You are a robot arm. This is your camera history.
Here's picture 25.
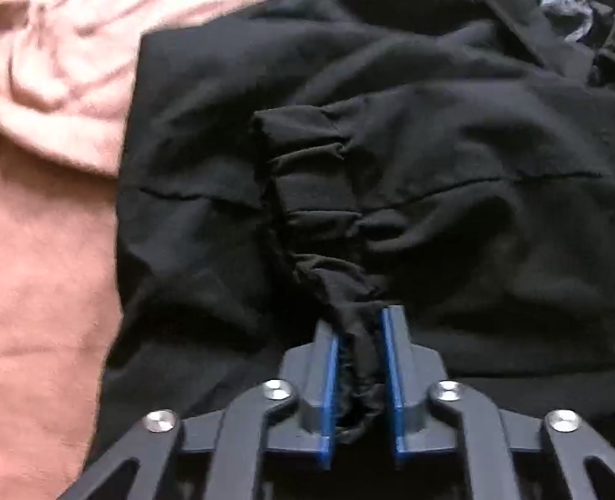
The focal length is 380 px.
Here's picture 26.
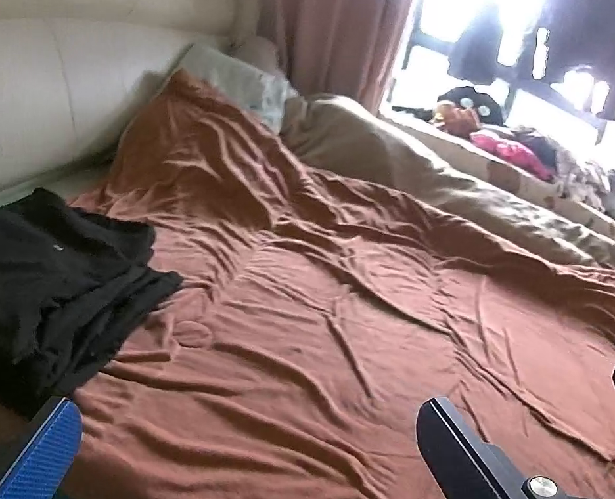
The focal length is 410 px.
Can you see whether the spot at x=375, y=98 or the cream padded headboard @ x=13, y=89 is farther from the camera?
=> The spot at x=375, y=98
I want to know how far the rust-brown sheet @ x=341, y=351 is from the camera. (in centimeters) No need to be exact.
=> Around 57 cm
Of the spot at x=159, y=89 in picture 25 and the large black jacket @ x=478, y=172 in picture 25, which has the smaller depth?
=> The large black jacket @ x=478, y=172 in picture 25
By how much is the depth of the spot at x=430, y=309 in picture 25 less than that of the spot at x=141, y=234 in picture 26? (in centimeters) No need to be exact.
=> 41 cm
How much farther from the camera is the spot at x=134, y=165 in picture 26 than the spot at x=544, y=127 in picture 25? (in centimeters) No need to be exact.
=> 77 cm
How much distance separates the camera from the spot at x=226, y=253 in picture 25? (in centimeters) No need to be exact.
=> Around 13 cm
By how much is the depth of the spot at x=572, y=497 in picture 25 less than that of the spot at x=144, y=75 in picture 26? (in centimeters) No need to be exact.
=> 95 cm
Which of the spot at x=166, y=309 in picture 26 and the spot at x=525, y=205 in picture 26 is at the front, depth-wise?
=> The spot at x=166, y=309 in picture 26
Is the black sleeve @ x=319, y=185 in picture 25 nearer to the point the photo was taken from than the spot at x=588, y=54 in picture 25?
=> Yes
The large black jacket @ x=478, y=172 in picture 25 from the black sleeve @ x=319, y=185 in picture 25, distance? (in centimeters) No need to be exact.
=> Around 5 cm
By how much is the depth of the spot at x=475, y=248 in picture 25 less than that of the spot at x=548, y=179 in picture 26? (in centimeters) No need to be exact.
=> 166 cm
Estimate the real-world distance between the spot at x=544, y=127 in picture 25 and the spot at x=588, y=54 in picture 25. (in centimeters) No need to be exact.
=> Around 13 cm
